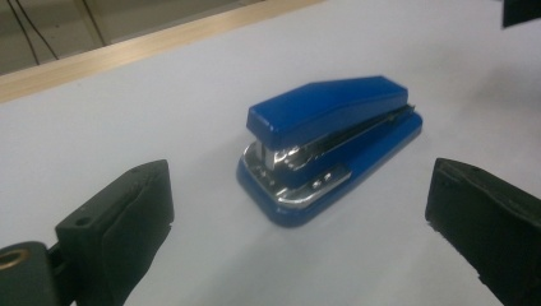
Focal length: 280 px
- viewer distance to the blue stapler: 14.6cm
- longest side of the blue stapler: 11.7cm
